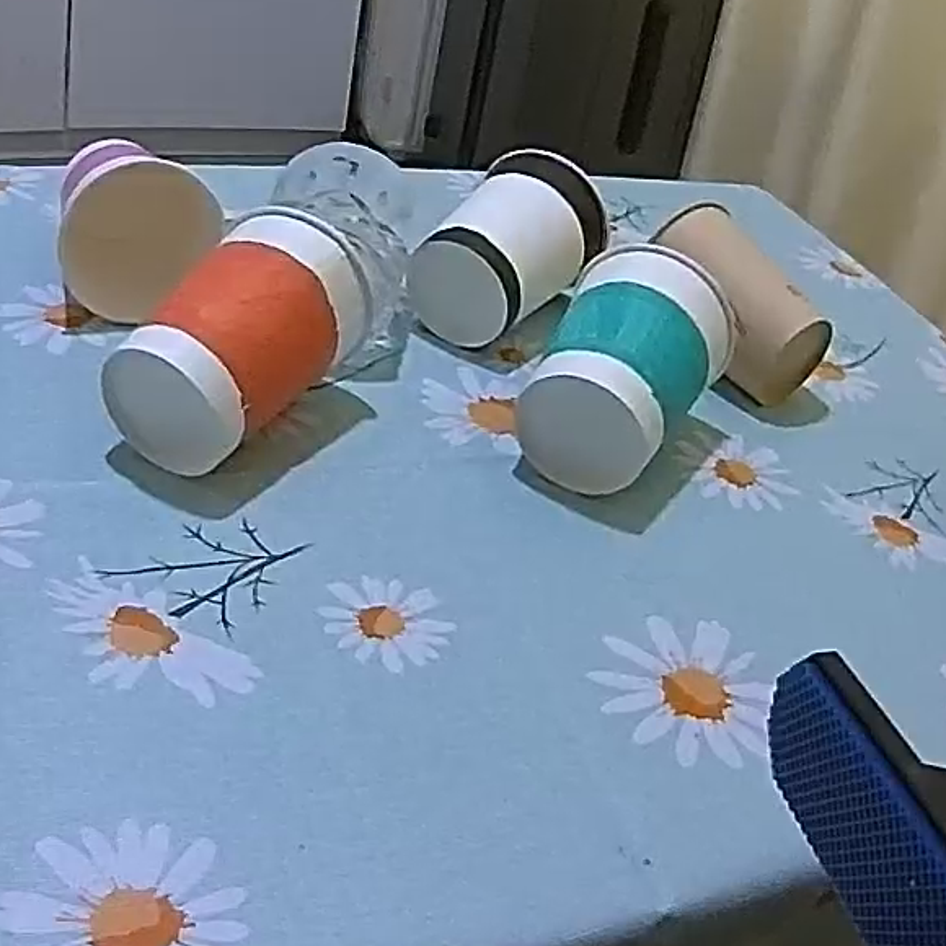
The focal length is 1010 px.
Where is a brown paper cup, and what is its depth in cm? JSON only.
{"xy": [780, 338], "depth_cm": 43.0}
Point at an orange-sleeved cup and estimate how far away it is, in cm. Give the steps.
Pixel: (265, 317)
Opposite edges: (133, 448), (344, 237)
Apparent span = √((344 − 133)² + (448 − 237)²) = 298 px
True span ≈ 11.1 cm
Depth = focal length × true span / apparent span = 1010 × 11.1 / 298 = 37.6 cm
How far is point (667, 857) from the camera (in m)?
0.248
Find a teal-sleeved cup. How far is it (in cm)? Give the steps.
Pixel: (645, 338)
Opposite edges: (555, 336), (691, 407)
Apparent span = √((691 − 555)² + (407 − 336)²) = 153 px
True span ≈ 6.0 cm
Depth = focal length × true span / apparent span = 1010 × 6.0 / 153 = 39.6 cm
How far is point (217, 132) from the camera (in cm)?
173.4
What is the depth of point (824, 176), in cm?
122.6
